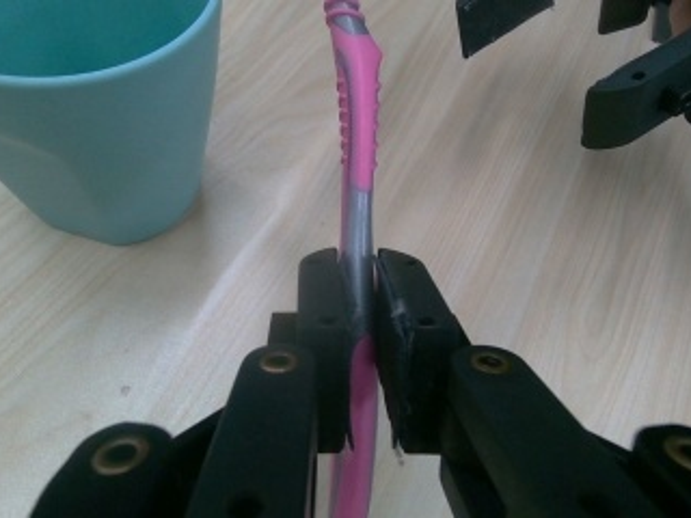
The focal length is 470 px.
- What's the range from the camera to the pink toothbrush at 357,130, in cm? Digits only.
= 9.0
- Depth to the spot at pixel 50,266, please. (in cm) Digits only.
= 17.8
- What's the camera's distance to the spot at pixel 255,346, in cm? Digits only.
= 18.8
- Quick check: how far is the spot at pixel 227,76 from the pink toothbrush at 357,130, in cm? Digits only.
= 17.6
